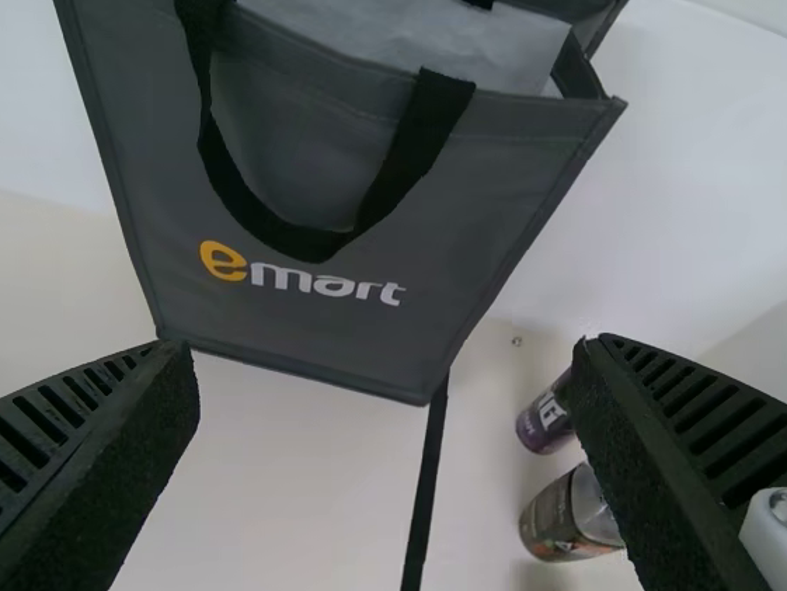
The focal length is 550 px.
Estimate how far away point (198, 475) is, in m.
0.507
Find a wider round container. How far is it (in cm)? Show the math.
Pixel: (566, 517)
Endpoints: (548, 485), (581, 559)
Apparent size = sqrt((581 - 548)**2 + (559 - 485)**2) = 81 px
Actual size ~ 6.8 cm
Depth = focal length * actual size / apparent size = 550 * 6.8 / 81 = 46.2 cm
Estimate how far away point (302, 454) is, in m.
0.542
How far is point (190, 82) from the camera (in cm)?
28.5
